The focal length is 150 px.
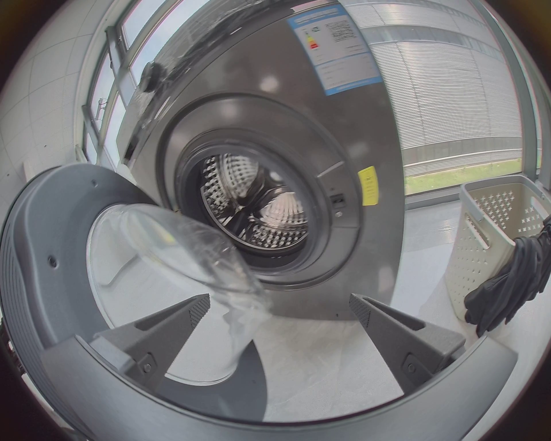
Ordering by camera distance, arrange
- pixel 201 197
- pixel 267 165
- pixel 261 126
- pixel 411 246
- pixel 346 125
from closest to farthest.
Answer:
pixel 346 125 → pixel 261 126 → pixel 267 165 → pixel 201 197 → pixel 411 246

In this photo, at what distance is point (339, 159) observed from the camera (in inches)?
6.68

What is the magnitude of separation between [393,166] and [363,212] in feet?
0.250

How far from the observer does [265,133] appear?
17.8 centimetres

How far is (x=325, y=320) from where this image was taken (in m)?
0.461

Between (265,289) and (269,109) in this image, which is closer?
(269,109)

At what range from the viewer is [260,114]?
164 millimetres

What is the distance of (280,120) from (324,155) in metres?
0.070

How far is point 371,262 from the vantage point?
245mm

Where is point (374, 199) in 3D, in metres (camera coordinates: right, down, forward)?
(0.137, -0.028, 0.181)

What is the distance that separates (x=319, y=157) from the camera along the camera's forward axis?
0.580 feet

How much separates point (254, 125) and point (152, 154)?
0.817ft

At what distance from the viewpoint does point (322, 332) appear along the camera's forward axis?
43.2 cm

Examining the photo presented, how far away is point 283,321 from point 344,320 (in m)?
0.237

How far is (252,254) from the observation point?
425 millimetres

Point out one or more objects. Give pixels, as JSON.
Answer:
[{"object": "drum", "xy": [252, 201]}, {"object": "open door", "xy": [58, 259]}]

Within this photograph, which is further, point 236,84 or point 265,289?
point 265,289

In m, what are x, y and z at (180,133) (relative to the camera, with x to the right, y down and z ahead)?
(-0.163, -0.149, 0.207)
